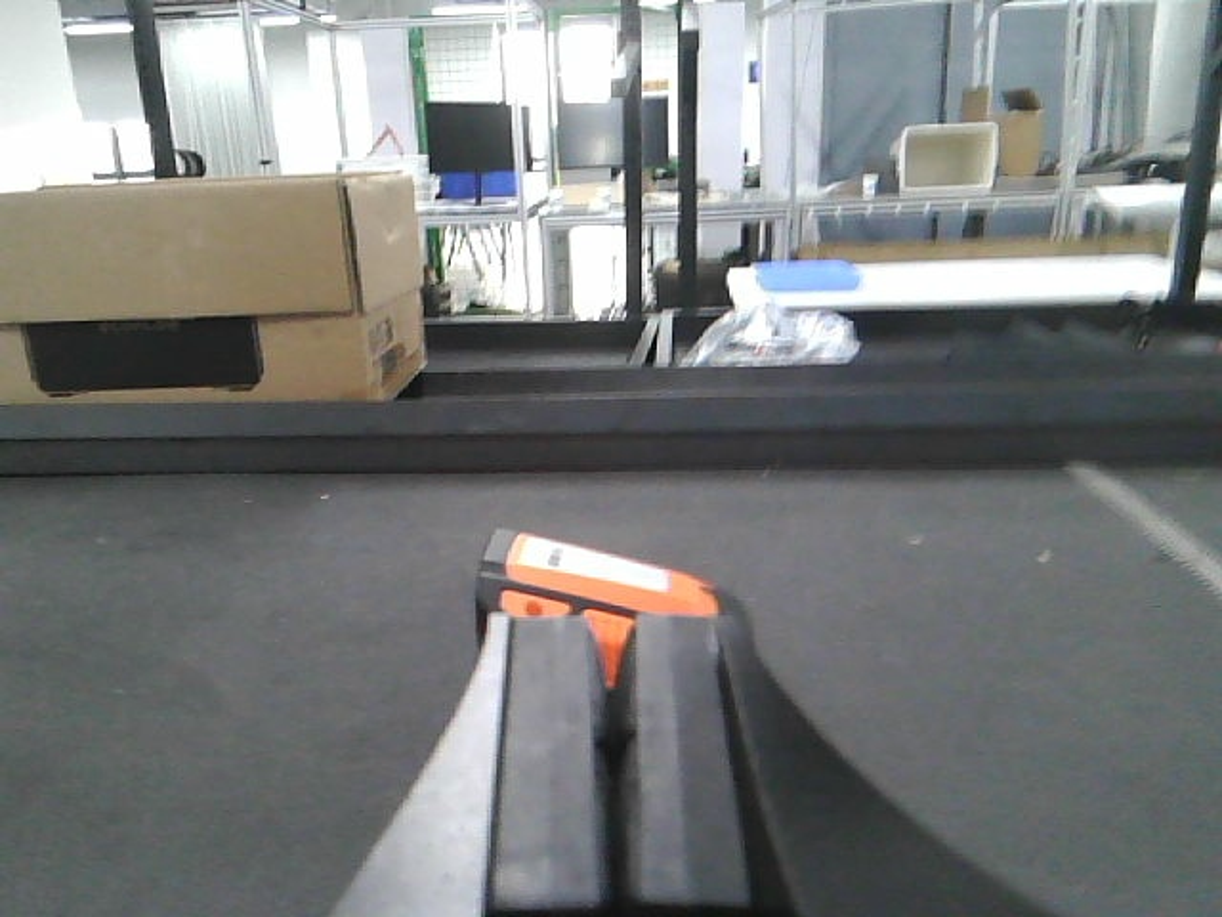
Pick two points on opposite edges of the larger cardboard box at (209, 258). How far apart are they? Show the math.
Real size ≈ 23.0 cm
Opposite edges: (208, 181), (212, 399)
Size in the image = sqrt((212 - 208)^2 + (399 - 181)^2) = 218 px
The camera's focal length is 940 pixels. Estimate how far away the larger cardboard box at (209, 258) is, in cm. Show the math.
Depth = focal length * real size / size in the image = 940 * 23.0 / 218 = 99.2 cm
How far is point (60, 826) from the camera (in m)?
0.495
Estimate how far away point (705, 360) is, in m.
1.706
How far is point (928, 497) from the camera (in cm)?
85.8
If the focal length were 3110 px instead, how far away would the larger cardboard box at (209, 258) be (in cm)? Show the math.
Depth = focal length * real size / size in the image = 3110 * 23.0 / 218 = 328.1 cm
